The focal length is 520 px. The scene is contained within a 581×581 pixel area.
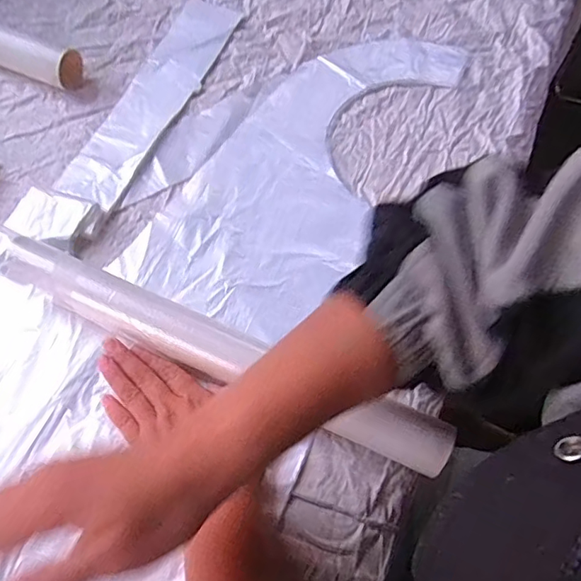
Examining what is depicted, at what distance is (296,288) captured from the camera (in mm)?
444

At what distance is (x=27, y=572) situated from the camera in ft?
0.632

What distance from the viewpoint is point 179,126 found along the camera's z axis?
53.3cm

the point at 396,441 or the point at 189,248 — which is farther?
the point at 189,248

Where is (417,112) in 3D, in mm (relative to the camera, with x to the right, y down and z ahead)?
(123, -172, 565)

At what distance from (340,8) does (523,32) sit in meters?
0.199

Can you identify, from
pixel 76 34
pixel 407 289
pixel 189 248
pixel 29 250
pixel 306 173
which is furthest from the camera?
pixel 76 34

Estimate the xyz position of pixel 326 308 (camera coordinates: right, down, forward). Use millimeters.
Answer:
(18, 12, 279)

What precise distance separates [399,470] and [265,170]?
0.294m

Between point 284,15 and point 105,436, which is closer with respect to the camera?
point 105,436

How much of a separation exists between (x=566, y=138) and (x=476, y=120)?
3.717 feet

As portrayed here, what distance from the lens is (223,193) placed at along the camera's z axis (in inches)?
19.24

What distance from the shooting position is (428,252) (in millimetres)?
272

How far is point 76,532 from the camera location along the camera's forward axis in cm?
20.4

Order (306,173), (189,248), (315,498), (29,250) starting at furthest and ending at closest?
(306,173) → (189,248) → (29,250) → (315,498)

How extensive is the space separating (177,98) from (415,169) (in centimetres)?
24.8

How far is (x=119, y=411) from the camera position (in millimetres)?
365

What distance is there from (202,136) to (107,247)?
0.503 ft

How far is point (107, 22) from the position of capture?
0.606 m

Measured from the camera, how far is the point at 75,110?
1.746 feet

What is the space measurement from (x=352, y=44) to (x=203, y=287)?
0.341 m

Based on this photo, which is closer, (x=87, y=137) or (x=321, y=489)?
(x=321, y=489)

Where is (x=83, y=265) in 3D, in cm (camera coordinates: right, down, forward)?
(-16.4, -1.8, 40.0)
